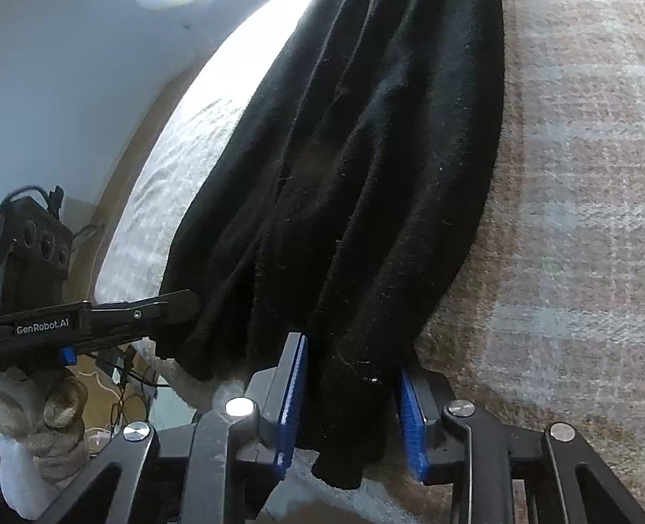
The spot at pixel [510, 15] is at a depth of 15.4 centimetres.
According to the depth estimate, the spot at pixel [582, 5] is 11.8 centimetres from the camera.
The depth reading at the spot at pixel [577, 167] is 11.1 centimetres.
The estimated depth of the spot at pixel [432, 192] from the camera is 11.9 centimetres.
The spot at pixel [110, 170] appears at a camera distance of 201.1 centimetres.
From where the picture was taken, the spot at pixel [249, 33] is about 49.6 centimetres away.
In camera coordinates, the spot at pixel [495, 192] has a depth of 13.4 centimetres.
